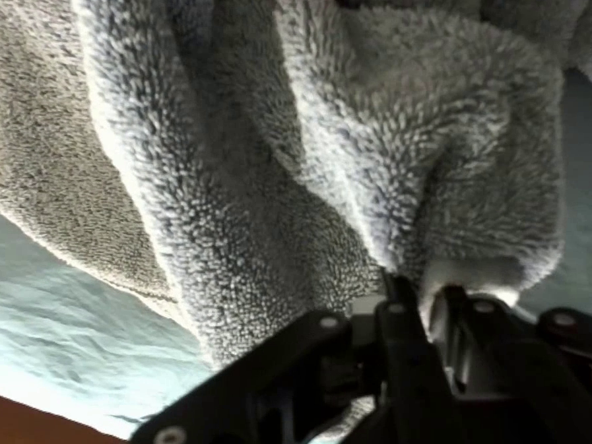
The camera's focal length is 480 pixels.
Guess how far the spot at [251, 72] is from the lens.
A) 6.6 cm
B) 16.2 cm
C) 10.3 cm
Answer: B
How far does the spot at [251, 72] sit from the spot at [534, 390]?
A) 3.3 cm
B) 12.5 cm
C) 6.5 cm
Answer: B
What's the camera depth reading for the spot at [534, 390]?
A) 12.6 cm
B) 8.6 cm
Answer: B
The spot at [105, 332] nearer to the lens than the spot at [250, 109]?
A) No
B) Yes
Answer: A
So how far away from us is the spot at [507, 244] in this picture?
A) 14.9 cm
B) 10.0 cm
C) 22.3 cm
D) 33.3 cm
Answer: A
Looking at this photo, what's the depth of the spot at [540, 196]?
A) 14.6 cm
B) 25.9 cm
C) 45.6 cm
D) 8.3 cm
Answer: A
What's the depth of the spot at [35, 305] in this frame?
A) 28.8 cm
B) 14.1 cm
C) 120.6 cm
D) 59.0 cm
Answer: A
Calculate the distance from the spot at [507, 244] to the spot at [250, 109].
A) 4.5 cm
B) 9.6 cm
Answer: B
